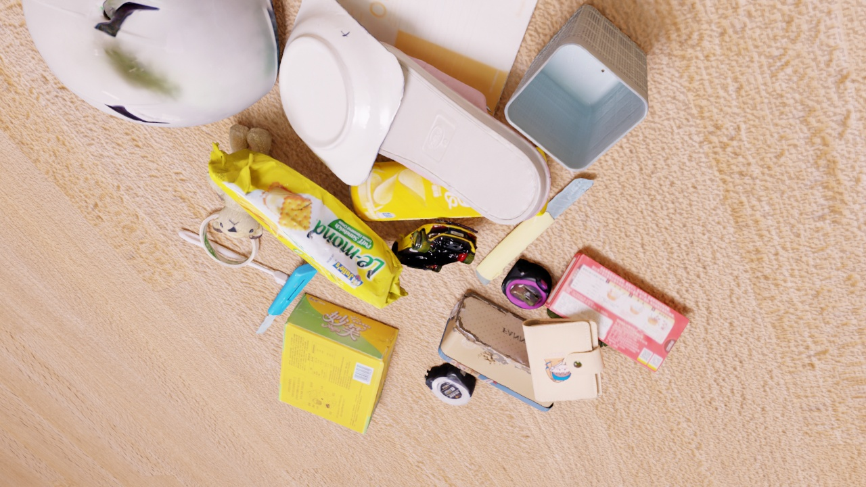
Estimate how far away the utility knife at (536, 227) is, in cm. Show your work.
Opposite edges: (478, 279), (583, 177)
True size across the line of sight ≈ 17.0 cm
Size in the image = √((583 − 478)² + (279 − 177)²) = 146 px
Focal length ≈ 620 px
Distance from the camera = focal length × true size / size in the image = 620 × 17.0 / 146 = 72.2 cm
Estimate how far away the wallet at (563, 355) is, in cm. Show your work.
Opposite edges: (563, 318), (563, 400)
True size across the line of sight ≈ 9.6 cm
Size in the image = 400 − 318 = 82 px
Distance from the camera = focal length × true size / size in the image = 620 × 9.6 / 82 = 72.6 cm
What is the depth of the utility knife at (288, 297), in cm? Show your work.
Opposite edges: (312, 266), (256, 332)
True size across the line of sight ≈ 13.1 cm
Size in the image = √((312 − 256)² + (332 − 266)²) = 87 px
Distance from the camera = focal length × true size / size in the image = 620 × 13.1 / 87 = 93.4 cm
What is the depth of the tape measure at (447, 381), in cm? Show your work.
Opposite edges: (427, 371), (472, 395)
True size across the line of sight ≈ 7.6 cm
Size in the image = √((472 − 427)² + (395 − 371)²) = 51 px
Distance from the camera = focal length × true size / size in the image = 620 × 7.6 / 51 = 92.4 cm
